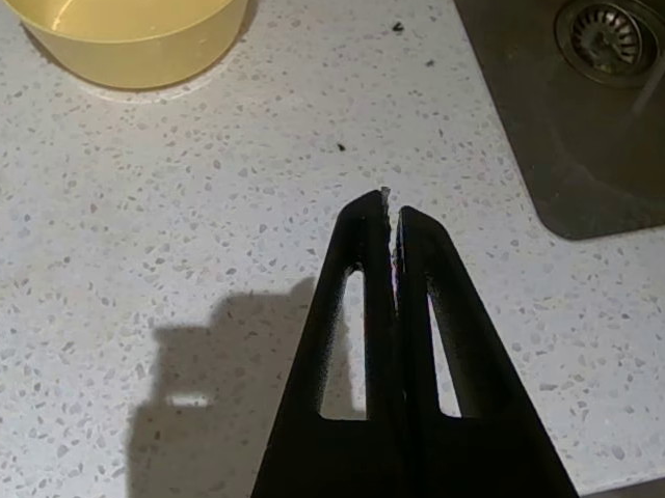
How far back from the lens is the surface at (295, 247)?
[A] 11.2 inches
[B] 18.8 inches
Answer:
A
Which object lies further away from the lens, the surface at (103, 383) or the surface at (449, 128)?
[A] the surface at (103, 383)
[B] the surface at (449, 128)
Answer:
B
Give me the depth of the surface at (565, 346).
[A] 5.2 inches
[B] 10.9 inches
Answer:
B
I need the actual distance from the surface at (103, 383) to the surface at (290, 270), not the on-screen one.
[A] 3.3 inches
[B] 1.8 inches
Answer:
A
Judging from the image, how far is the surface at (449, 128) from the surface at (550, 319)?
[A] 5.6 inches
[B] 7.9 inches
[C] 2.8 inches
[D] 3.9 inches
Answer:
D
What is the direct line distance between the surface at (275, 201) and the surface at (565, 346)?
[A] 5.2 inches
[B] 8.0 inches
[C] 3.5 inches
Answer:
A
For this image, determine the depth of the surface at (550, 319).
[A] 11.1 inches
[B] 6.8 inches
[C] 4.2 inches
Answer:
A
